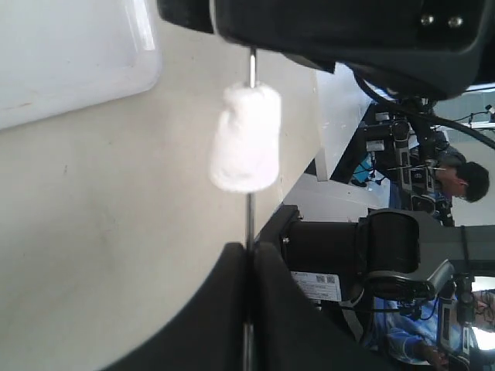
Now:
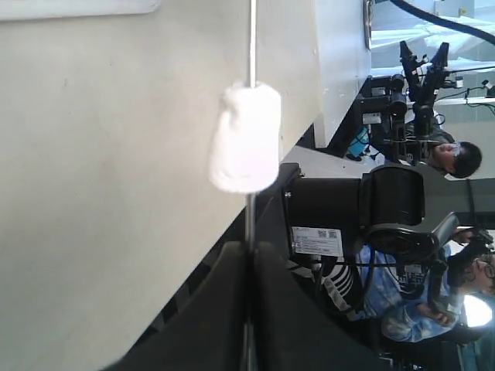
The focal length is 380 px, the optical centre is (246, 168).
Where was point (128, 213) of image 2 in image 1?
[124, 283]
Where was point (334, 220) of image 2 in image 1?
[331, 266]
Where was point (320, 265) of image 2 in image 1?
[320, 308]
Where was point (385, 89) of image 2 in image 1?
[389, 114]
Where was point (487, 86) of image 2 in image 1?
[490, 111]
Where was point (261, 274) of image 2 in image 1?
on the gripper
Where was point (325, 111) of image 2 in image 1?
[326, 145]
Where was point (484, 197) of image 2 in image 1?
[478, 244]
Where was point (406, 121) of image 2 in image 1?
[410, 147]
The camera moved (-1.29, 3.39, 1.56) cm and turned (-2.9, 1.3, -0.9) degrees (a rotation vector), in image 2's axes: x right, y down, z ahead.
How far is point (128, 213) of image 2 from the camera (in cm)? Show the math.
In image 1: (124, 283)
Lens distortion: small
With the camera's turn undone = (124, 283) rotated by (2.9, -1.3, 0.9) degrees = (115, 261)
Shift in y = 261 − 213 = 48 px
Pixels from centre = 261 − 168 = 93 px
Depth = (focal length × move down − pixels from centre × move ahead) ÷ shift = (380 × 3.39 − 93 × 1.56) ÷ 48 = (1288.2 − 145.08) ÷ 48 = 1143.12 ÷ 48 = 23.8 cm
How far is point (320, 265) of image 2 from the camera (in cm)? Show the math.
In image 1: (320, 308)
Lens distortion: small
With the camera's turn undone = (320, 308) rotated by (2.9, -1.3, 0.9) degrees = (308, 287)
Shift in y = 287 − 265 = 22 px
Pixels from centre = 287 − 168 = 119 px
Depth = (focal length × move down − pixels from centre × move ahead) ÷ shift = (380 × 3.39 − 119 × 1.56) ÷ 22 = (1288.2 − 185.64) ÷ 22 = 1102.56 ÷ 22 = 50.1 cm
